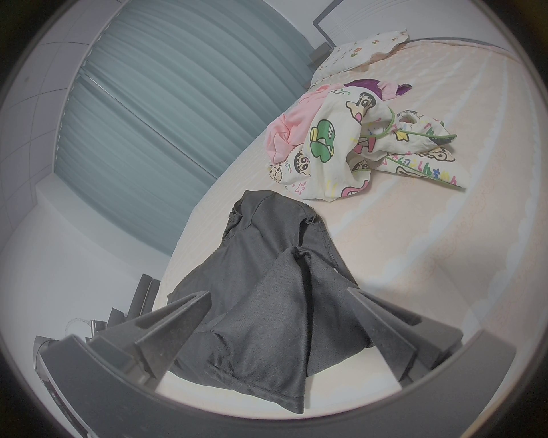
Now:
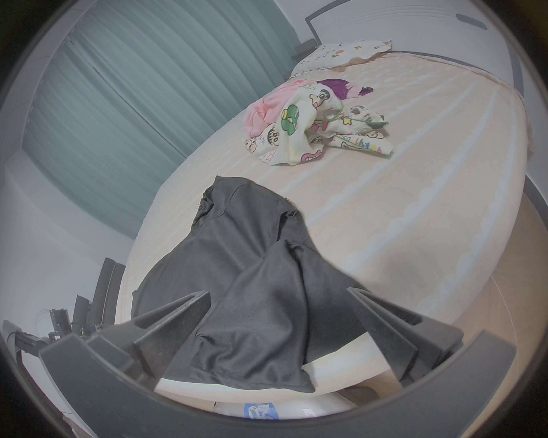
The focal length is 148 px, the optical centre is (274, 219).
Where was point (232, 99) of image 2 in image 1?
[256, 118]
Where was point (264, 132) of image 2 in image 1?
[290, 156]
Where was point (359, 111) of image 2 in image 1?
[413, 119]
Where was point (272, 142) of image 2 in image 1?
[301, 170]
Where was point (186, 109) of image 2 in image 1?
[212, 132]
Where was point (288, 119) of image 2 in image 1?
[320, 140]
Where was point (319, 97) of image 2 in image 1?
[362, 104]
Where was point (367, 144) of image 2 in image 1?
[436, 171]
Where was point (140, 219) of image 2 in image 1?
[176, 237]
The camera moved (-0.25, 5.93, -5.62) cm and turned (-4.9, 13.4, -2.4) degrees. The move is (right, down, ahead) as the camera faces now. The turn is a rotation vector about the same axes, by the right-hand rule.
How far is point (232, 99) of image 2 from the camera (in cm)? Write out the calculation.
In image 1: (256, 118)
Lens distortion: too large to triangulate
Depth by eye ~ 116.9 cm
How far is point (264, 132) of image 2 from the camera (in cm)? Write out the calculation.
In image 1: (290, 156)
Lens distortion: too large to triangulate
Depth by eye ~ 28.9 cm
